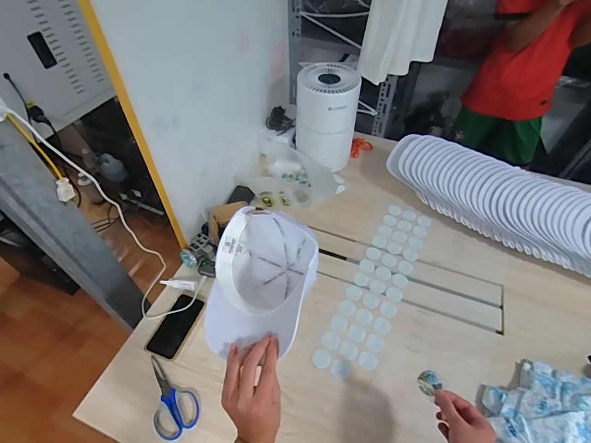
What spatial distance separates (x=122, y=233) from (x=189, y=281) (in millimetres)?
1249

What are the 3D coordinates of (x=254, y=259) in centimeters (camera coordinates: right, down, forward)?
(-8.2, 7.7, 65.8)

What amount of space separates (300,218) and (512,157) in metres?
1.198

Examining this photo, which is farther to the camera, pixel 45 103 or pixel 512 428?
pixel 45 103

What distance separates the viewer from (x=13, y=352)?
147.6 centimetres

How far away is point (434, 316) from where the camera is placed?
0.817m

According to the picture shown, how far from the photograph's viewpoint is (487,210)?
89.5 centimetres

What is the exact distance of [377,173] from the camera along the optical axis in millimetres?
1163

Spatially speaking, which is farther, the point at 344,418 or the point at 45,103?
the point at 45,103

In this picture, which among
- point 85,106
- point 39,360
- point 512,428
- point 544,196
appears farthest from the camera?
point 39,360

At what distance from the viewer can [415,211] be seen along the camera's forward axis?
1.029 metres

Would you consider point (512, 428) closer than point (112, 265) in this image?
Yes

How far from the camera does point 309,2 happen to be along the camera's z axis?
1.021m

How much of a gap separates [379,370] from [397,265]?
0.298 metres

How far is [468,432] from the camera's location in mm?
492

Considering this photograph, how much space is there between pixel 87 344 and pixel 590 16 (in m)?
2.395

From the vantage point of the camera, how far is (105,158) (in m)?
1.687

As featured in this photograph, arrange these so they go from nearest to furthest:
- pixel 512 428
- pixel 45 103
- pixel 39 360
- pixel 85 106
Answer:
pixel 512 428 → pixel 45 103 → pixel 85 106 → pixel 39 360

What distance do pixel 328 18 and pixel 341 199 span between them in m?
0.575

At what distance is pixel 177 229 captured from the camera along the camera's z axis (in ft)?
2.778

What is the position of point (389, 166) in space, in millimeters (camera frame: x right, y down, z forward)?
(296, -172, 1025)

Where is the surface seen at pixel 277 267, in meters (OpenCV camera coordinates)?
(-0.036, 0.094, 0.659)

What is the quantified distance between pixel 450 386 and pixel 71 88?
1.511 metres
